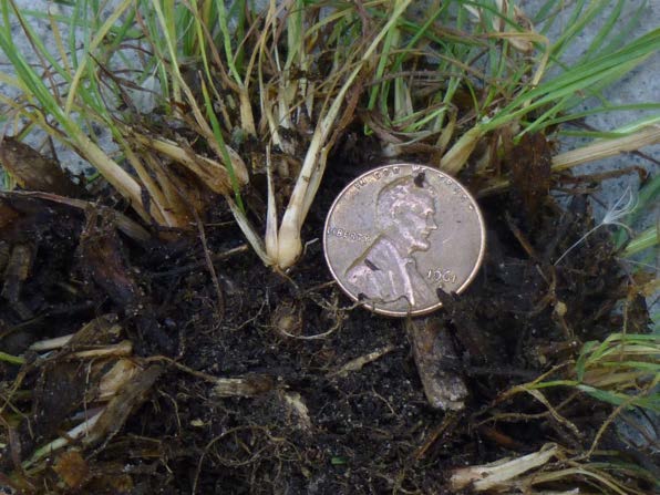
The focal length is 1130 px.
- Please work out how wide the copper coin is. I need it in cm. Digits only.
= 1.9
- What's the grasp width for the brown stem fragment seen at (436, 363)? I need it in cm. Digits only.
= 0.5
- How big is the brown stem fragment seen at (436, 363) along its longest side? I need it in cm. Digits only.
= 1.1
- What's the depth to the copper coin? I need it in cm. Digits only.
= 13.4
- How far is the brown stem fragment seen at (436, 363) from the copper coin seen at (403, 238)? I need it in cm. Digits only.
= 1.5
